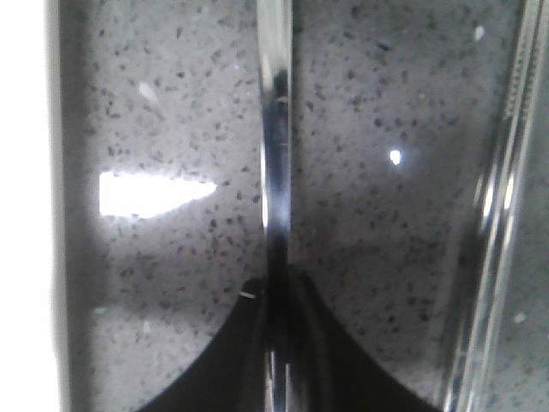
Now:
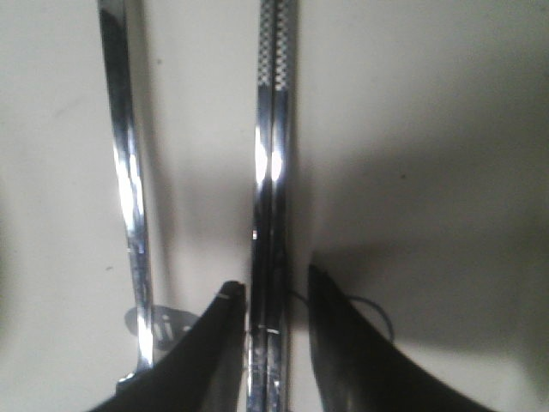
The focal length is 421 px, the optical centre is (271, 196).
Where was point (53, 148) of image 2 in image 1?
out of view
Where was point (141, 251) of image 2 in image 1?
out of view
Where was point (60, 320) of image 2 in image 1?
out of view
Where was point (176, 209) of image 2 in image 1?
out of view
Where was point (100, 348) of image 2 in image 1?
out of view
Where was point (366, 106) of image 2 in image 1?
out of view
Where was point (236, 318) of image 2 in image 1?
on the gripper
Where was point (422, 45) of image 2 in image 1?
out of view
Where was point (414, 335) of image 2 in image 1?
out of view
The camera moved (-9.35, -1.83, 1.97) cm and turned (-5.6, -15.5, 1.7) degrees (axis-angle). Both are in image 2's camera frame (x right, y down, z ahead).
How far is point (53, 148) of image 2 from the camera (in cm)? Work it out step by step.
Match in image 1: out of view, so can't triangulate
Depth ≈ 13.2 cm
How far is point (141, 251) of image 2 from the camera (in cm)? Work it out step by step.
Match in image 1: out of view, so can't triangulate
Depth ≈ 13.6 cm
